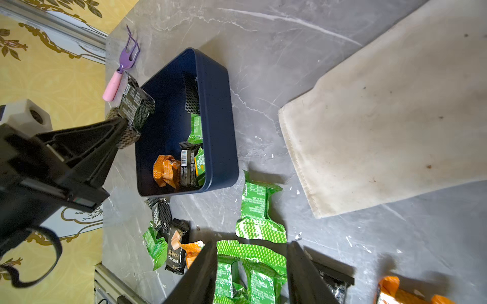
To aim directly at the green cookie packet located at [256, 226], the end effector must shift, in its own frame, down.
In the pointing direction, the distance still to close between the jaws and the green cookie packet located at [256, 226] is 0.10 metres.
